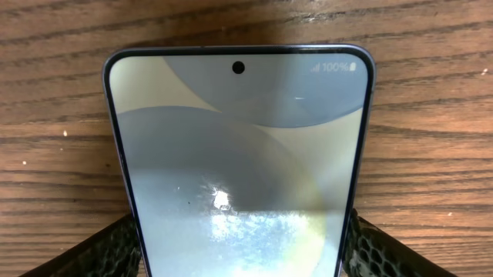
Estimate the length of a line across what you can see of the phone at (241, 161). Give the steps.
Real size ≈ 7.7 cm
Opposite edges: (121, 163), (359, 160)
Size in pixels = √((359 − 121)² + (163 − 160)²) = 238 px
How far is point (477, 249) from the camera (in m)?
0.107
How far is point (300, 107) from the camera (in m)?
0.072
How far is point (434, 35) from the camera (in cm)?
7.3
